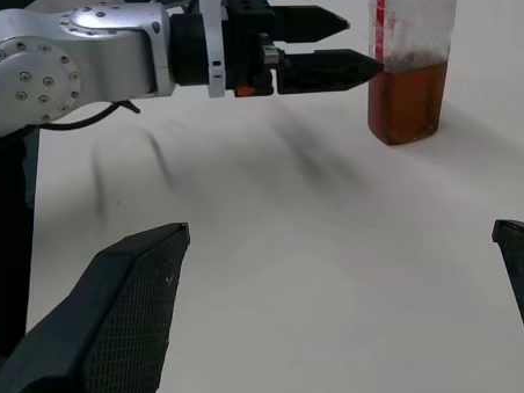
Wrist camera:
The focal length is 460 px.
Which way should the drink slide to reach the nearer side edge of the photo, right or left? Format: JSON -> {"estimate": "right"}
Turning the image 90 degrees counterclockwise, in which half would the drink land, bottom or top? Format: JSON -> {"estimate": "top"}
